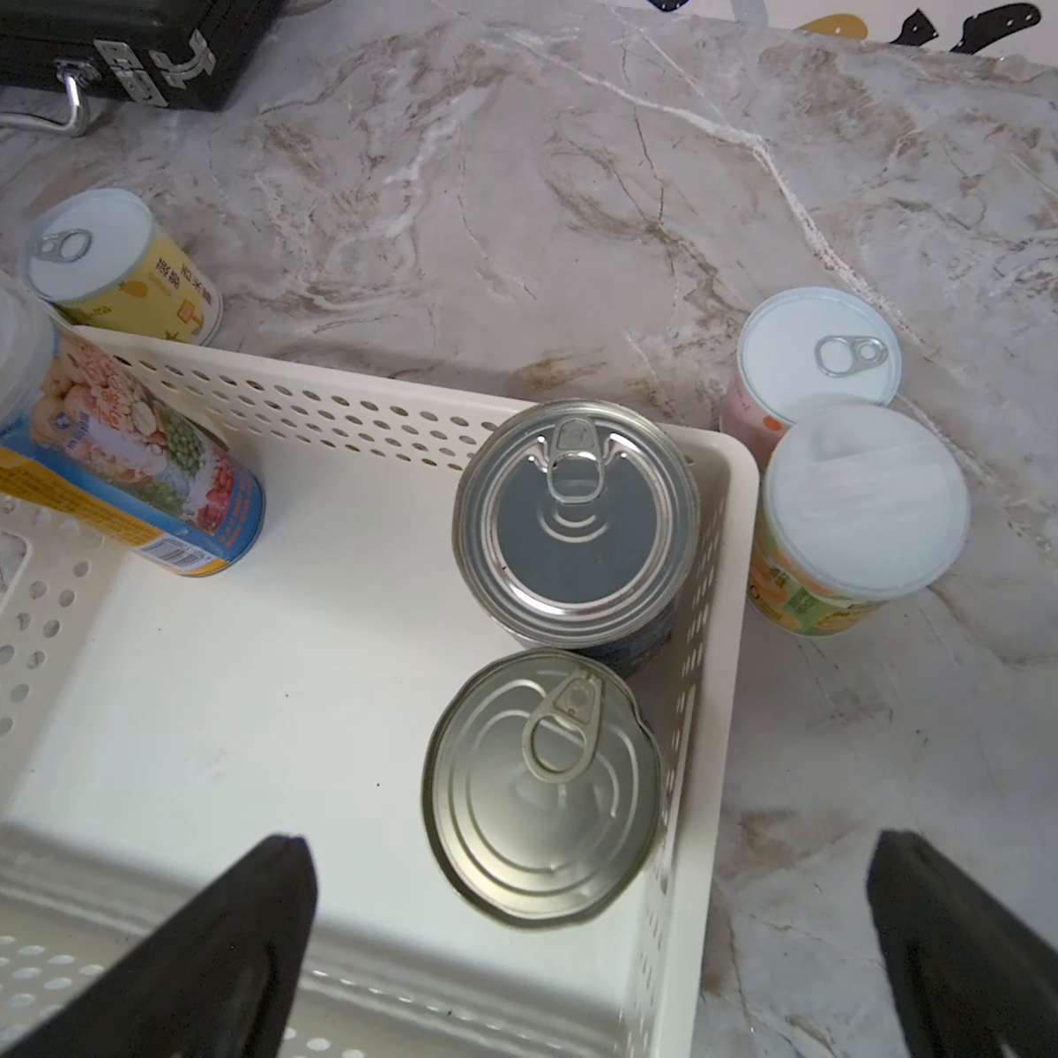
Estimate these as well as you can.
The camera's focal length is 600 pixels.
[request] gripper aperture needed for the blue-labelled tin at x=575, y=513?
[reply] 86 mm
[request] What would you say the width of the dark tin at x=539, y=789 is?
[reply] 73 mm
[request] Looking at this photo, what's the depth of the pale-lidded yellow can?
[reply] 217 mm
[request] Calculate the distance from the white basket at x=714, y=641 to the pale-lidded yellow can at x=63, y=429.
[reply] 249 mm
